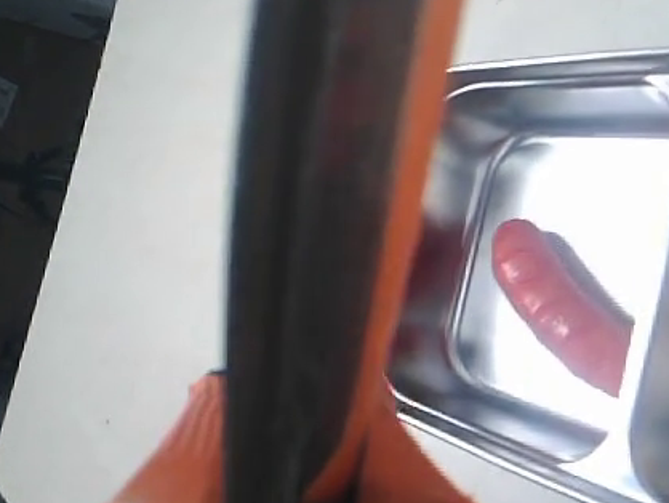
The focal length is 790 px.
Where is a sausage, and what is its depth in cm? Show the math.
Position in the image: (583, 329)
Edge pixels: (533, 331), (587, 286)
Size in the image = sqrt((587 - 533)**2 + (331 - 286)**2) = 70 px
Physical size ~ 3.0 cm
Depth = focal length * physical size / size in the image = 790 * 3.0 / 70 = 33.9 cm
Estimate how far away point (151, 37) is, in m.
0.741
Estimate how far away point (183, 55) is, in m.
0.684
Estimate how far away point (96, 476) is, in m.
0.651
